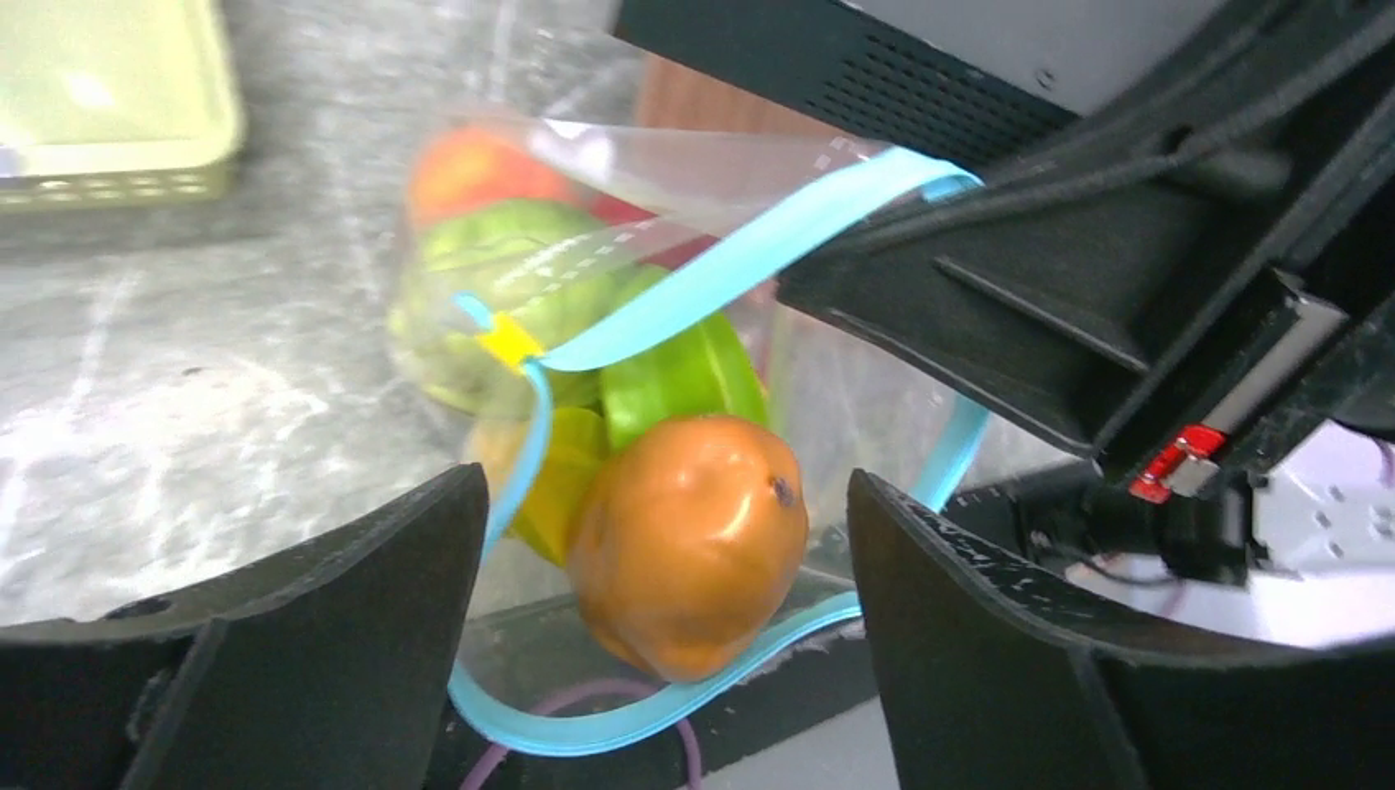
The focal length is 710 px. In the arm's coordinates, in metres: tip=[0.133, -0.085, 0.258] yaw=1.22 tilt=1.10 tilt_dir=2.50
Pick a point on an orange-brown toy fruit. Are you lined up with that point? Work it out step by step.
Orange-brown toy fruit: at (690, 535)
Going straight down, the gripper lands at: (537, 486)
Gap right in the image ≈ 0.016 m
Gap up in the image ≈ -0.012 m
Image right, in the arm's axes = (cos(yaw), sin(yaw)) = (cos(1.22), sin(1.22)) = (0.344, 0.939)
Image up, in the arm's axes = (-sin(yaw), cos(yaw)) = (-0.939, 0.344)
Move = gap right · image right + gap up · image up = 0.016 · (0.344, 0.939) + (-0.012) · (-0.939, 0.344) = (0.017, 0.011) m
New position = tip + move = (0.133, -0.085) + (0.017, 0.011) = (0.150, -0.074) m
Length of the move = √(0.017² + 0.011²) = 0.02025 m
Lined up (within 0.02 m)? 0.02025 ≥ 0.02, so no
